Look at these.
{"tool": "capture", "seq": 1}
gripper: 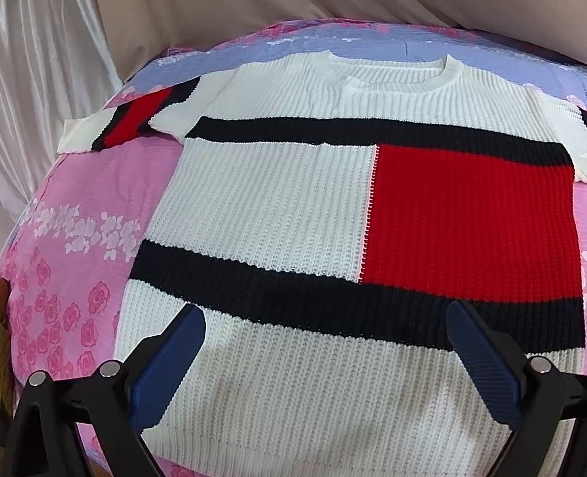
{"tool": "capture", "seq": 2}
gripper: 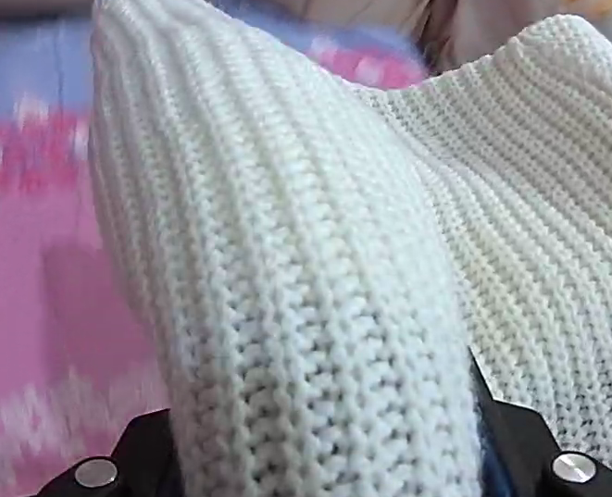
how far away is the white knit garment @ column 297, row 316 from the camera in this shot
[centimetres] 8.5 cm
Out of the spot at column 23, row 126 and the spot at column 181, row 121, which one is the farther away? the spot at column 23, row 126
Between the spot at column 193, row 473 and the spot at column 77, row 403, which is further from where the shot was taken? the spot at column 77, row 403
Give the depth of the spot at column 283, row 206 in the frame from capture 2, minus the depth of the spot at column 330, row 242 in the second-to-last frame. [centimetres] -16.1 cm
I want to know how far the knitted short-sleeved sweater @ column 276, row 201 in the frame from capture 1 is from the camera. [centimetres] 28.5 cm
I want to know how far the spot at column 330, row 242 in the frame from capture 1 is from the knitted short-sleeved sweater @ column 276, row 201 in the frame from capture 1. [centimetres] 6.7 cm
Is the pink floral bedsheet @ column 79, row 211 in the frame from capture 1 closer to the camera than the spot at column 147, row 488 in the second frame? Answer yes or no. no
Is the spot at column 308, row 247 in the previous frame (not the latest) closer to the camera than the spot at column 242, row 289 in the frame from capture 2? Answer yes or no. no
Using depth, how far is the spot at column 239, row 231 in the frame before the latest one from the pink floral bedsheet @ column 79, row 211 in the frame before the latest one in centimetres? 28.2 cm
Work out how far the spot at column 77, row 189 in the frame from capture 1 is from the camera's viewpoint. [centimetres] 39.2 cm
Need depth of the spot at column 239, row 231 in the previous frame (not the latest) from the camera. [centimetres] 27.5 cm
